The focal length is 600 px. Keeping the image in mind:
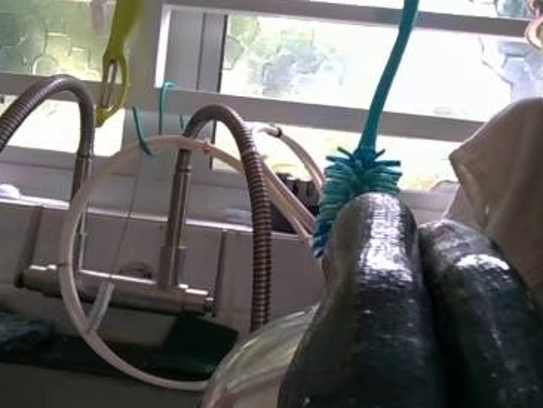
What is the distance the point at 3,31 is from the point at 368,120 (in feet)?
1.605

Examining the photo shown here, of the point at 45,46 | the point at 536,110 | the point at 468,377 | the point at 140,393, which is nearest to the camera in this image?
the point at 468,377

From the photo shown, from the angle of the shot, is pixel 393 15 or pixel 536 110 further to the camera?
pixel 393 15

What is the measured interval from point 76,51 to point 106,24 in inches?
2.63

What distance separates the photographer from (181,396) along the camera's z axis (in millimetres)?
524

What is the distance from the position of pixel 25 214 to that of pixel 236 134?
0.272 meters

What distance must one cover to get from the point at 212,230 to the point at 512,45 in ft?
1.192

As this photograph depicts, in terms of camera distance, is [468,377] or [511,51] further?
[511,51]

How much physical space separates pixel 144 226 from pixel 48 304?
0.121 m

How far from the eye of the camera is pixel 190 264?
550 millimetres

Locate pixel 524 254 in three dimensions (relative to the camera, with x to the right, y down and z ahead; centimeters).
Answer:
(17.4, 3.4, 39.1)

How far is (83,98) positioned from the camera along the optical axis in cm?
52.9

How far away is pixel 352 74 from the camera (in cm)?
65.2

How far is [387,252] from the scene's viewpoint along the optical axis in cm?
7.3

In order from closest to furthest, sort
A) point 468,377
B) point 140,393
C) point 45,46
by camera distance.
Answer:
point 468,377 < point 140,393 < point 45,46

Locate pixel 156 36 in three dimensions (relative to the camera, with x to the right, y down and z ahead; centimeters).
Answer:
(-11.2, -16.6, 59.9)

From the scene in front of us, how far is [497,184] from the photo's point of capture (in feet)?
1.369

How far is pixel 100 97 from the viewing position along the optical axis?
57.8cm

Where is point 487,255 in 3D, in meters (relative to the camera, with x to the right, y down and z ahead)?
(0.028, 0.007, 0.074)

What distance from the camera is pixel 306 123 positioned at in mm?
582

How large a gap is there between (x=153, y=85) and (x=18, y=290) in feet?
0.801

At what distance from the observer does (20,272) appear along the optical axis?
561 millimetres
